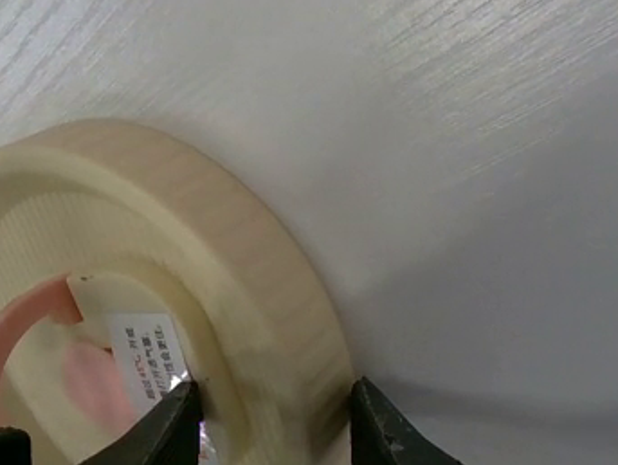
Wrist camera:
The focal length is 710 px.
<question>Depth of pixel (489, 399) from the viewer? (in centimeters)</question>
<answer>Its depth is about 13.2 cm.</answer>
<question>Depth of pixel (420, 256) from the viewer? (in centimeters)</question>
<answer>Its depth is about 12.9 cm.</answer>
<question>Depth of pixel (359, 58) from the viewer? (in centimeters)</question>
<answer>Its depth is about 12.1 cm.</answer>
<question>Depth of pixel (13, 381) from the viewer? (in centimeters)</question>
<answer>Its depth is about 18.7 cm.</answer>
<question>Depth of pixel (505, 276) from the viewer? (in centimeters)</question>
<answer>Its depth is about 12.2 cm.</answer>
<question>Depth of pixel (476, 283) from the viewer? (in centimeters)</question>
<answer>Its depth is about 12.5 cm.</answer>
